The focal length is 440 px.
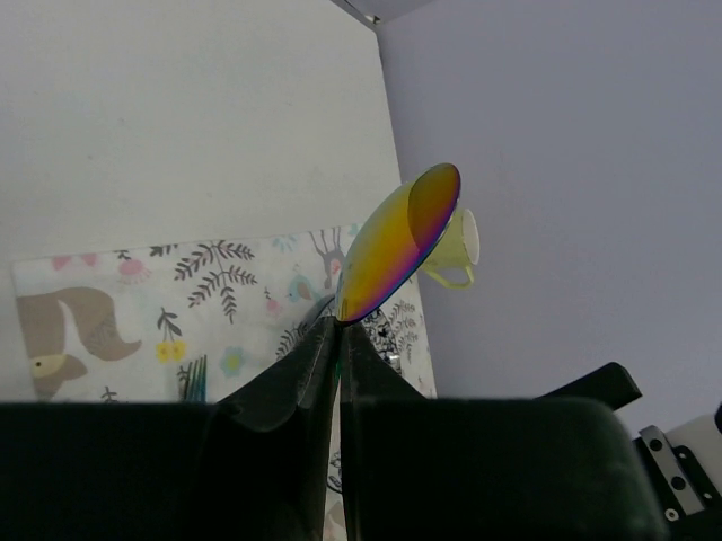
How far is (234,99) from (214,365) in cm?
24.0

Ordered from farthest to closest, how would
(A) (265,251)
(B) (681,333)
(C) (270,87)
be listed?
1. (B) (681,333)
2. (C) (270,87)
3. (A) (265,251)

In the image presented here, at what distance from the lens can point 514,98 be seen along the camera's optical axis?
2.216 feet

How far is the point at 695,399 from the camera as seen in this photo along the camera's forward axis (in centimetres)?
62.8

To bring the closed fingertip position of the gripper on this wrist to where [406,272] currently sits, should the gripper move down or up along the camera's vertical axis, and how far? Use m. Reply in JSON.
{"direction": "up", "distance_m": 0.019}

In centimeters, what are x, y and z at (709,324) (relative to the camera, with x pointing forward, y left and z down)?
(60.7, -49.1, 6.5)

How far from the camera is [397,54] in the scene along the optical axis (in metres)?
0.748

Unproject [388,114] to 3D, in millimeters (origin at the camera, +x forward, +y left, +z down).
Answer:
(706, -52, -262)

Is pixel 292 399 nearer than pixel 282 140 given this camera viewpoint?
Yes

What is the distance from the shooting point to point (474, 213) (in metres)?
0.732

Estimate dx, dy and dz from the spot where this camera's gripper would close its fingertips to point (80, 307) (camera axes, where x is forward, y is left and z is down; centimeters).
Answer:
(11.6, 16.2, 0.1)

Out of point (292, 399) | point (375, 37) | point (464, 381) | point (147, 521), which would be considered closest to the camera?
point (147, 521)

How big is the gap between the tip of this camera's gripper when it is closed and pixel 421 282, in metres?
0.657

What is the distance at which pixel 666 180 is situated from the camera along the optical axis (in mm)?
603

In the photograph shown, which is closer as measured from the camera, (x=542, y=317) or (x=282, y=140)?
(x=282, y=140)

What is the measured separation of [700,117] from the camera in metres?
0.575

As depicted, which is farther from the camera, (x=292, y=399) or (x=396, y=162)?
(x=396, y=162)

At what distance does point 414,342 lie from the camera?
676 mm

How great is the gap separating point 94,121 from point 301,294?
23.5 cm

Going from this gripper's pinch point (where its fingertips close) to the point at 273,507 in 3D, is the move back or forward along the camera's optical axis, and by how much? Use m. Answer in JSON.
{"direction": "back", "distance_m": 0.094}

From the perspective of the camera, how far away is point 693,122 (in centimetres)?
57.9

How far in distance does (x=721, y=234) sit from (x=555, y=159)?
23.8 centimetres

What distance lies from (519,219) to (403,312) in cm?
24.4

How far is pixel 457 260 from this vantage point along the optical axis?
0.618 meters

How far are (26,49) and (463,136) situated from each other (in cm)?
60.1

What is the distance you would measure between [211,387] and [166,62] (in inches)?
10.09

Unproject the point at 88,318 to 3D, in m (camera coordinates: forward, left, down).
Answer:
(0.268, 0.165, 0.025)
